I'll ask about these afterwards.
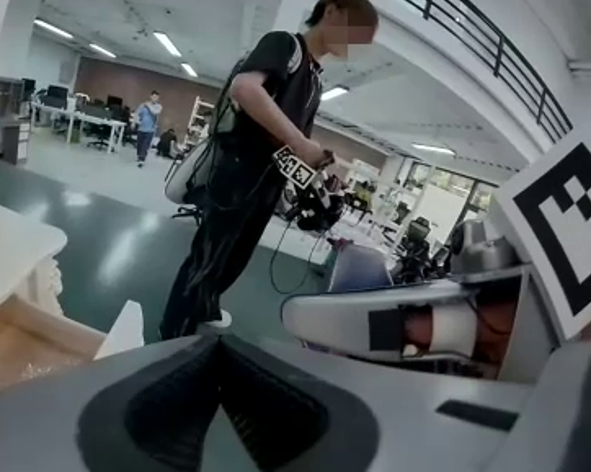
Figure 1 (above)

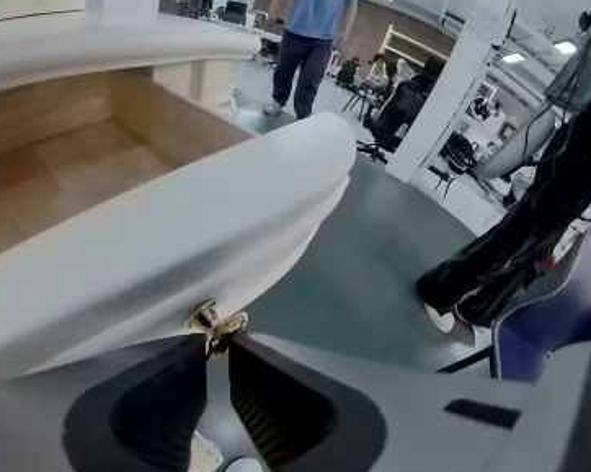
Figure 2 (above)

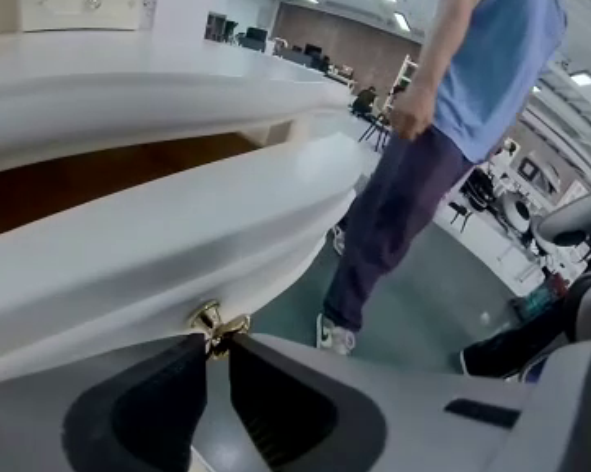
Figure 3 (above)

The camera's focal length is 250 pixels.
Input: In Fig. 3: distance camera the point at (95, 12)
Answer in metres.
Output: 0.17 m
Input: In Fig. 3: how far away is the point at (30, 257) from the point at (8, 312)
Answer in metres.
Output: 0.02 m
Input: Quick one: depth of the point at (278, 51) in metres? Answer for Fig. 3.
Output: 4.83 m
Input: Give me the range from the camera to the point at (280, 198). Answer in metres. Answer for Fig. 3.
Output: 0.11 m
